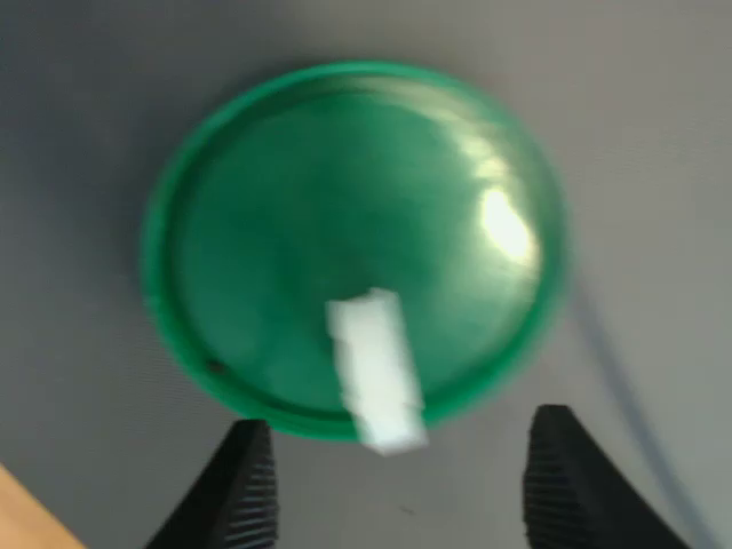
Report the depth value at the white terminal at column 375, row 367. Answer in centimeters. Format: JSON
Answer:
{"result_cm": 15.7}
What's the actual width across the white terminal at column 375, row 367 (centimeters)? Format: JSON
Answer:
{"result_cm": 1.8}
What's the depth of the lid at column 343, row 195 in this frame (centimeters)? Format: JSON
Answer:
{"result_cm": 14.7}
